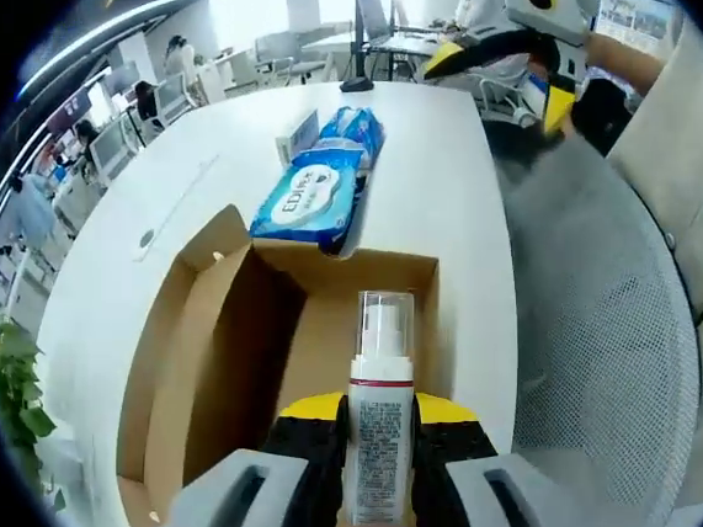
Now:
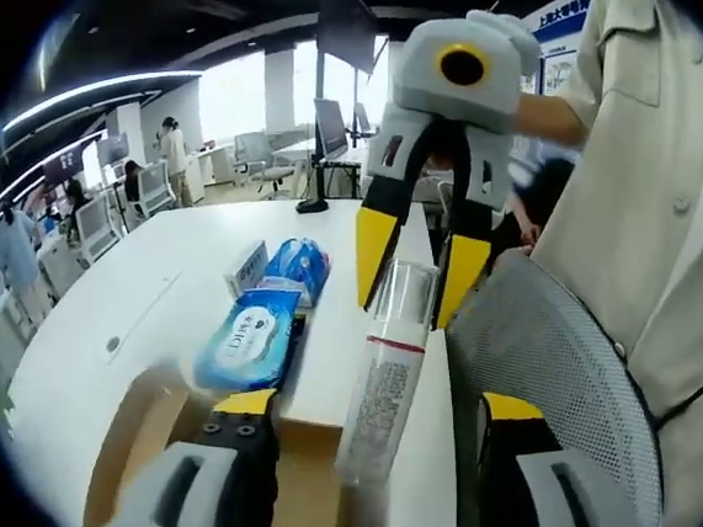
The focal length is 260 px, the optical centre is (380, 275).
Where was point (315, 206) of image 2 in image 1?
[361, 85]
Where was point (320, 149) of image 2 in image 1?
[361, 37]
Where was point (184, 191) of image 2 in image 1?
[201, 100]
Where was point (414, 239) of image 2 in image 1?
[466, 121]
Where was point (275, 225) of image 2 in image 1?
[319, 103]
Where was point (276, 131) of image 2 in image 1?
[300, 30]
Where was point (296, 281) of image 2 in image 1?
[355, 141]
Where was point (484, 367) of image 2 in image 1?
[542, 240]
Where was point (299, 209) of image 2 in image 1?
[344, 89]
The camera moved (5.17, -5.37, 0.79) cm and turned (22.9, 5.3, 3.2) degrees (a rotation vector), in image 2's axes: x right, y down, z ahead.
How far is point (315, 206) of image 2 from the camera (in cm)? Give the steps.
Same point in image 1: (361, 85)
Lens distortion: too large to triangulate
Depth ≈ 72.8 cm
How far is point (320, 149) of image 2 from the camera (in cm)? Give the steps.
Same point in image 1: (361, 37)
Lens distortion: too large to triangulate
Depth ≈ 91.7 cm
